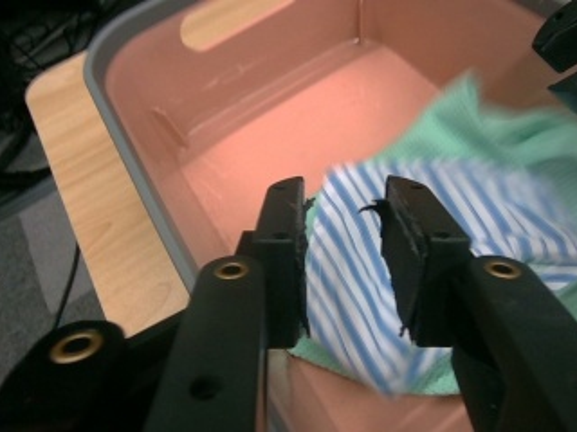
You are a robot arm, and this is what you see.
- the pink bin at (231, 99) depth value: 28cm
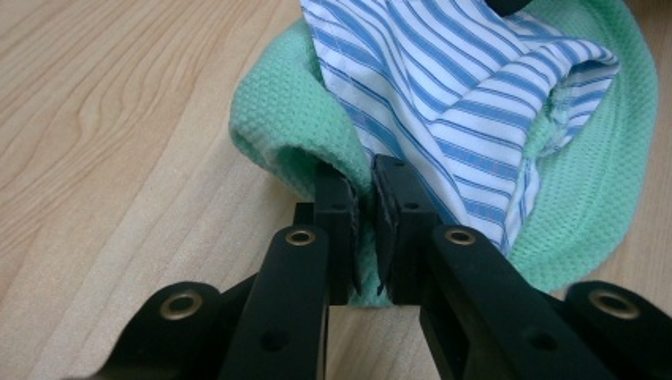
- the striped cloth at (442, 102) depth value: 12cm
